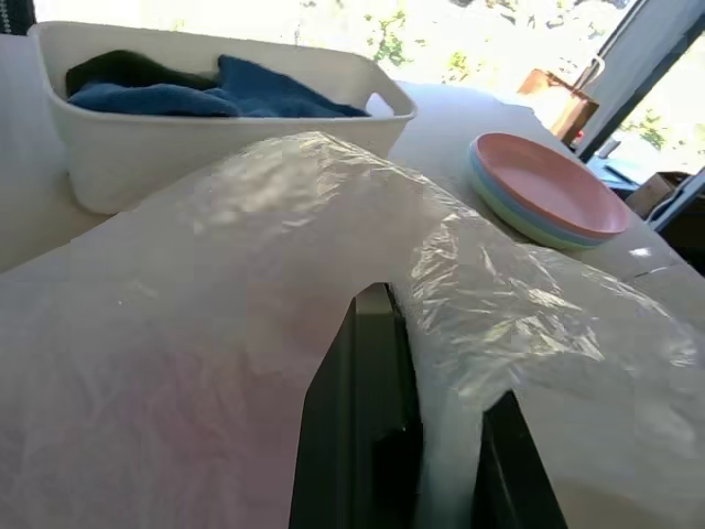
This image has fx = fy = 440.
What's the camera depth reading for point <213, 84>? ~38 centimeters
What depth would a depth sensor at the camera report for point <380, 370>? ~7 centimeters
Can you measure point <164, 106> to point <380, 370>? ~26 centimeters
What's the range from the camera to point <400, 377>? ~7 centimeters
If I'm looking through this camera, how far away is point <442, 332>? ~8 centimeters
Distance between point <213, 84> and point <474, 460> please ~39 centimeters
